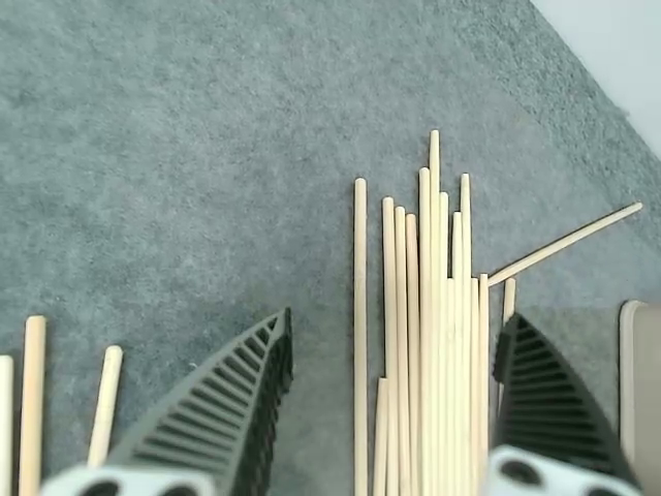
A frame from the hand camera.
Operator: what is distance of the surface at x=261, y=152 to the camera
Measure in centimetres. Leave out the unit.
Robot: 21.1
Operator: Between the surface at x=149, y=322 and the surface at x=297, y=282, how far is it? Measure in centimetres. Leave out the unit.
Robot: 6.5
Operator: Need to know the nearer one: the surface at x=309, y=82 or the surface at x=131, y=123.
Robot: surface at x=131, y=123
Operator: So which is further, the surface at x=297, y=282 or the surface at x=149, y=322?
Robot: surface at x=297, y=282
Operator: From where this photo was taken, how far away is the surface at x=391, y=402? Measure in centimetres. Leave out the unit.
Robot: 22.2
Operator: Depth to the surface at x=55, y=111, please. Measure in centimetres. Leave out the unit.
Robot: 17.1
